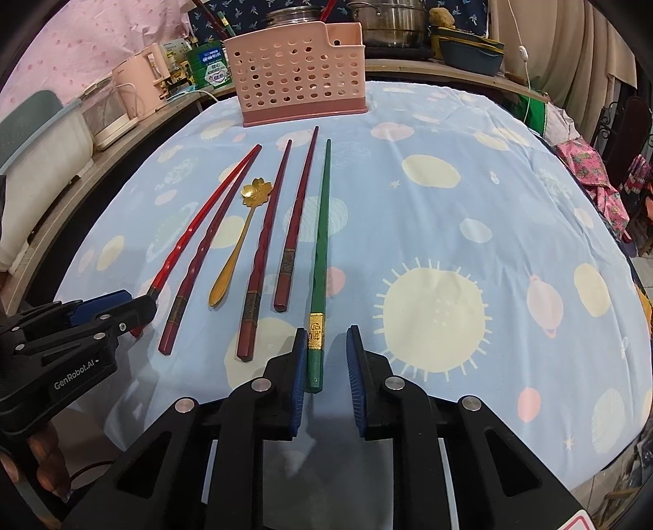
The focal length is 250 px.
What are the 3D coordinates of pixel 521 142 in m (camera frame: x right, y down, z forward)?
(0.264, -0.179, 0.234)

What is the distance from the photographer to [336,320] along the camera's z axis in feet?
0.432

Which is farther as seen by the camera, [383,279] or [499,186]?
[499,186]

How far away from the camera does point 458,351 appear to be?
4.45 inches

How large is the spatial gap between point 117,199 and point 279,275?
33.3 cm

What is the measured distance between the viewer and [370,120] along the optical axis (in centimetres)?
27.3

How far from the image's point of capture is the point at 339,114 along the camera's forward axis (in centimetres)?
30.2

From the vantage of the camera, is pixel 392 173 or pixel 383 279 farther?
pixel 392 173

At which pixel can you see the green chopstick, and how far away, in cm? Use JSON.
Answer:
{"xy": [322, 244], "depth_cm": 16.0}

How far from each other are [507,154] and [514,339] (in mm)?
225

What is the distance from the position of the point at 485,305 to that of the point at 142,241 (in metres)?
0.284

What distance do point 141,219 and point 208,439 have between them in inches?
10.11

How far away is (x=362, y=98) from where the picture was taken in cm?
29.3

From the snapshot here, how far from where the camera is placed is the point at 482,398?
97 millimetres

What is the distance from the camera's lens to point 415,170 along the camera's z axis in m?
0.199

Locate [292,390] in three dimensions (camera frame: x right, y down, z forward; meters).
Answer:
(-0.012, 0.038, 0.077)

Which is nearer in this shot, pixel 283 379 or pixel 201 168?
pixel 283 379

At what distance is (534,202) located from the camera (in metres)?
0.166
